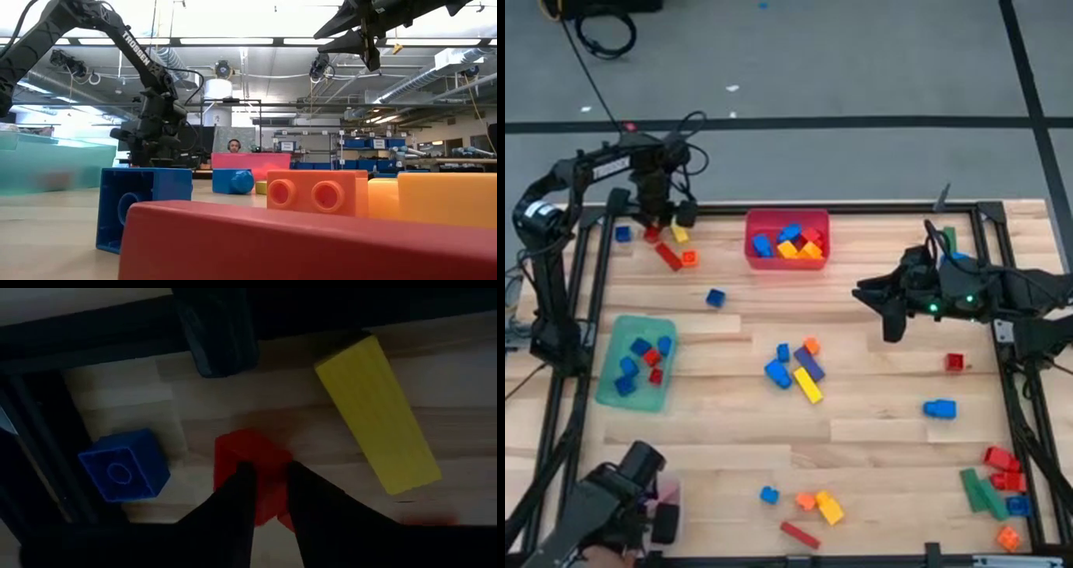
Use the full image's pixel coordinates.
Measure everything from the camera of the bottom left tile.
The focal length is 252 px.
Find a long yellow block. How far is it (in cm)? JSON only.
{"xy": [377, 411], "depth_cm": 10.0}
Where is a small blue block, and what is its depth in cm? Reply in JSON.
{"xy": [122, 473], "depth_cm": 12.9}
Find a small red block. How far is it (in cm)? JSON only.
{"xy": [268, 452], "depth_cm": 12.0}
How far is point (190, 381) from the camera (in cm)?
12.1
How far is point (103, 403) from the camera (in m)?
0.135
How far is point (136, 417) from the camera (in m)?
0.135
